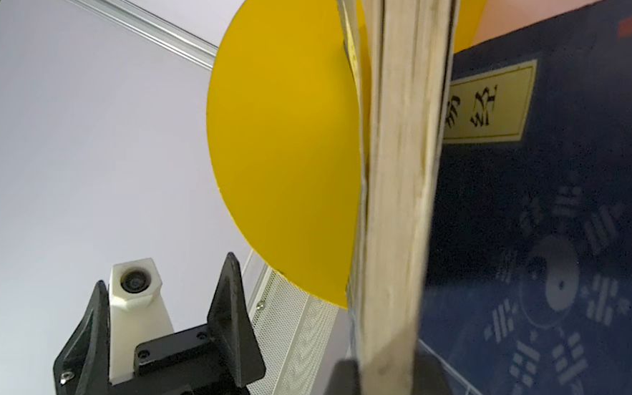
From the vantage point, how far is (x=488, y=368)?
152mm

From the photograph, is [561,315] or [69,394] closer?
[561,315]

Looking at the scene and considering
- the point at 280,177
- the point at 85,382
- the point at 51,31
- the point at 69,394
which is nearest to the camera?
the point at 280,177

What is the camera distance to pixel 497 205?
0.561 feet

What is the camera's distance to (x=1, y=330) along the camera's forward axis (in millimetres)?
755

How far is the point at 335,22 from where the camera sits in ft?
0.85

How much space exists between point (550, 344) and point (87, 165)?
30.15 inches

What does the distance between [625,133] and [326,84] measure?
16.8cm

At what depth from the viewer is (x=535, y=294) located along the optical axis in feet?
0.46

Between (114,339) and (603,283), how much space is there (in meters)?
0.35

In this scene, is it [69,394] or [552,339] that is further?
[69,394]

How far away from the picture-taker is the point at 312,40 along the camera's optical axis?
0.851ft

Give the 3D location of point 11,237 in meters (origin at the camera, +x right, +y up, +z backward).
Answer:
(-0.416, -0.042, -0.759)

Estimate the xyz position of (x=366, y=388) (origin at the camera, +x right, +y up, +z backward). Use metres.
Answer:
(0.009, -0.029, -0.087)

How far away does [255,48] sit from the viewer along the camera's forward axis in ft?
0.84

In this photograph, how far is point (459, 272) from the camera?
0.599 feet

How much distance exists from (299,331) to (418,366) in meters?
0.62

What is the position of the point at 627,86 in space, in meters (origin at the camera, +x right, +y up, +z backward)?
(0.087, 0.028, -0.122)

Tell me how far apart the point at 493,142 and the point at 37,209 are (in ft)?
2.44

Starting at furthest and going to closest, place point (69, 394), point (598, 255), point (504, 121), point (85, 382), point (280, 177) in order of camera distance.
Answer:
point (69, 394), point (85, 382), point (280, 177), point (504, 121), point (598, 255)

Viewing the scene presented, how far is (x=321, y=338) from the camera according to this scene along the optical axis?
71.6 centimetres

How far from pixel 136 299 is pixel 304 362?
14.02 inches

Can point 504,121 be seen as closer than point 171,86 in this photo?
Yes
